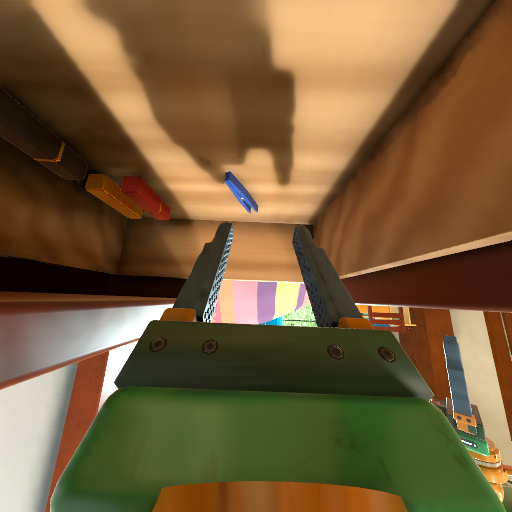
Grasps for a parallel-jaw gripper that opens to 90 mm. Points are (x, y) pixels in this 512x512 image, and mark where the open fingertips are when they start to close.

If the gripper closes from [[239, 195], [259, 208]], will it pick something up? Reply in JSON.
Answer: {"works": false, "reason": "finger_hits_object"}

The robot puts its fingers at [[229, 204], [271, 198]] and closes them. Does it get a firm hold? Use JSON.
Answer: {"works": true}

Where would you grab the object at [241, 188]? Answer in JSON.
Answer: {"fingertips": [[229, 195], [257, 190]]}

